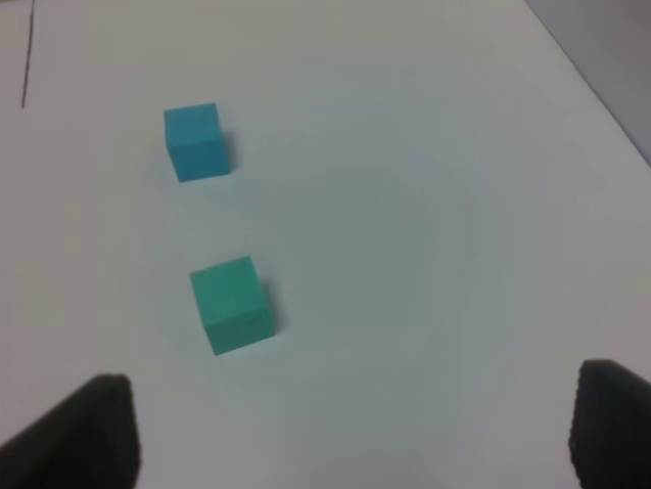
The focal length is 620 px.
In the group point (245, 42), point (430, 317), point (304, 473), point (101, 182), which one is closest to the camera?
point (304, 473)

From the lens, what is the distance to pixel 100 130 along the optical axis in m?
0.500

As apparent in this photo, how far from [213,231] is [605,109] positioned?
32.7cm

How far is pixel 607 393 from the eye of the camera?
0.353ft

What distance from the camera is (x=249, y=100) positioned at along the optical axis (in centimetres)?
51.9

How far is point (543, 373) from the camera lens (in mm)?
363

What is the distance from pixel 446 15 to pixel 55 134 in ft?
1.191

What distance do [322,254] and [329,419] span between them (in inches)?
4.56

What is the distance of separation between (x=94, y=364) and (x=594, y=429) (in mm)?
320

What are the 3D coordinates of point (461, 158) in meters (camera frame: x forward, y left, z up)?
(0.474, -0.103, 0.066)

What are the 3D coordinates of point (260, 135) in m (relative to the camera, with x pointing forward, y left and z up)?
(0.493, 0.052, 0.086)

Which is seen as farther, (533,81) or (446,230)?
(533,81)

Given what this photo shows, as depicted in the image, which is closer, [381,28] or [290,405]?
[290,405]

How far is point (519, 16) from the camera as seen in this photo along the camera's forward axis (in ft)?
1.926

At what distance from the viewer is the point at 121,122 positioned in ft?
1.657

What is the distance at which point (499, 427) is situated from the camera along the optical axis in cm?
34.4

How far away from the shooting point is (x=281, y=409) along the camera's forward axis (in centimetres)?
35.2

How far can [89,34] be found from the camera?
1.905 ft

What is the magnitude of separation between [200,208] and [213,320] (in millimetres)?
126

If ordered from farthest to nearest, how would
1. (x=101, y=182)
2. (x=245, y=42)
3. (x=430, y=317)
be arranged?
(x=245, y=42), (x=101, y=182), (x=430, y=317)

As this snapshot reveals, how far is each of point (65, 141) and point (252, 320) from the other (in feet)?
0.805

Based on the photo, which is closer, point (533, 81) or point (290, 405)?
point (290, 405)

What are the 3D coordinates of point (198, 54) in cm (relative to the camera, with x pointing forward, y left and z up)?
(55.9, 11.3, 16.9)
